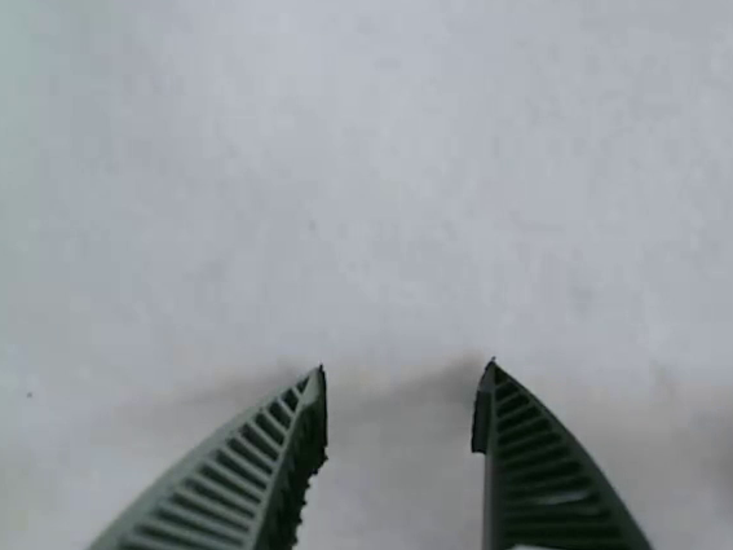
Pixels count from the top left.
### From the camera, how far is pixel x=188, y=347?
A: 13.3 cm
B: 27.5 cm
A: 13.3 cm

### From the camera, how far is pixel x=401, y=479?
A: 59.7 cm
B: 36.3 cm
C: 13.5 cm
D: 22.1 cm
C: 13.5 cm

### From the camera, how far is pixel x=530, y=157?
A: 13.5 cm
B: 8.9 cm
A: 13.5 cm

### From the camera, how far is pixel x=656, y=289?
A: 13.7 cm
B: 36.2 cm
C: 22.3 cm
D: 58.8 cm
A: 13.7 cm

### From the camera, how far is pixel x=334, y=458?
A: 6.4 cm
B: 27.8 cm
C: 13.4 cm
C: 13.4 cm

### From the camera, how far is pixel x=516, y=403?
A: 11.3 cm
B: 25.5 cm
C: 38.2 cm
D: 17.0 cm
A: 11.3 cm

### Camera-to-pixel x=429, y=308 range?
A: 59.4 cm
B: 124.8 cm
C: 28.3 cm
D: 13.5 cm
D: 13.5 cm

